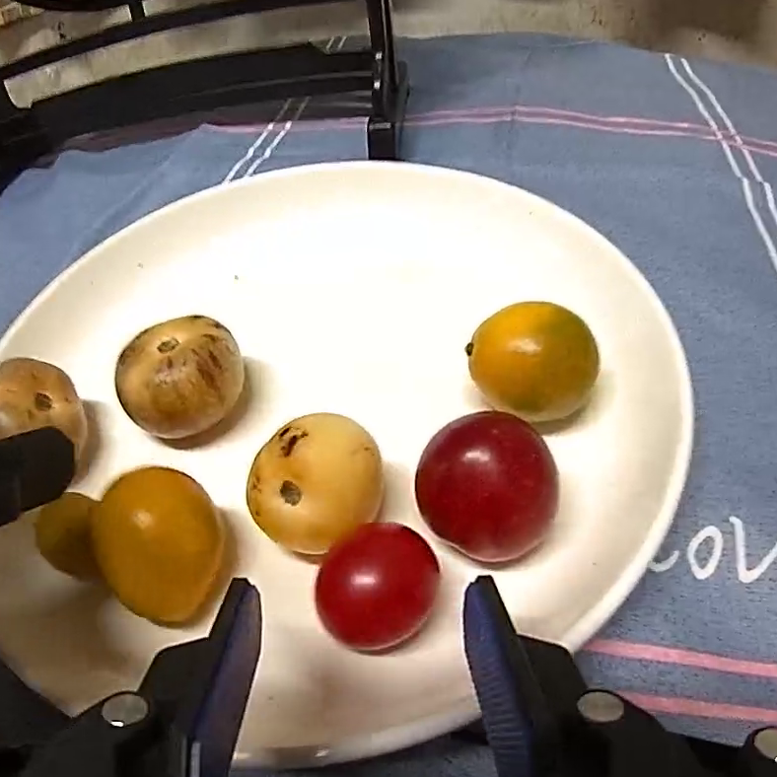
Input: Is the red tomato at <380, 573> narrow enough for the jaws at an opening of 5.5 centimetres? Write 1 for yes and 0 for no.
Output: 1
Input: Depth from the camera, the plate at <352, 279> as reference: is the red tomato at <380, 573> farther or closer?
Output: closer
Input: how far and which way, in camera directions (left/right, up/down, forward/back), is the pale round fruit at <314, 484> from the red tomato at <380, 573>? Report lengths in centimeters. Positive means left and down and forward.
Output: [1.6, -2.0, 1.4]
